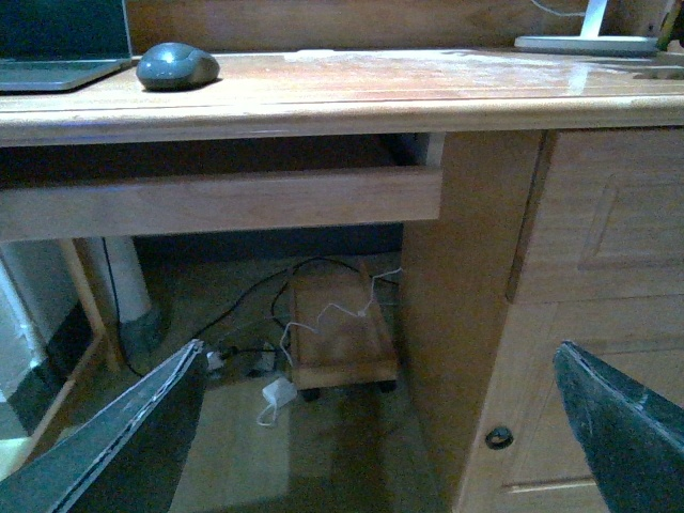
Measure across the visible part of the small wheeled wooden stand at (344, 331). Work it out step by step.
True span ≈ 25.9 cm
Endpoints: (291, 338), (386, 327)
Span in the image = √((386 - 291)² + (338 - 327)²) = 96 px
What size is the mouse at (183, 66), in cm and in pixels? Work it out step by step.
True span ≈ 7.8 cm
Endpoints: (137, 66), (218, 66)
Span in the image = 218 - 137 = 81 px
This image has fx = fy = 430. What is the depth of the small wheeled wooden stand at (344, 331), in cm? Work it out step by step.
Distance from the camera = focal length × true span / span in the image = 430 × 25.9 / 96 = 116.0 cm
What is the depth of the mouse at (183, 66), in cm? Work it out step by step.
Distance from the camera = focal length × true span / span in the image = 430 × 7.8 / 81 = 41.4 cm
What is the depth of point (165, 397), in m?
0.079
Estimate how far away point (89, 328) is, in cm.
113.3
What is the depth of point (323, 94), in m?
0.371
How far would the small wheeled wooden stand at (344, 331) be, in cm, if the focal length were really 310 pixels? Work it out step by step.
Distance from the camera = focal length × true span / span in the image = 310 × 25.9 / 96 = 83.6 cm
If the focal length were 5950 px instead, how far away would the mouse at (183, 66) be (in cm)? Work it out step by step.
Distance from the camera = focal length × true span / span in the image = 5950 × 7.8 / 81 = 573.0 cm
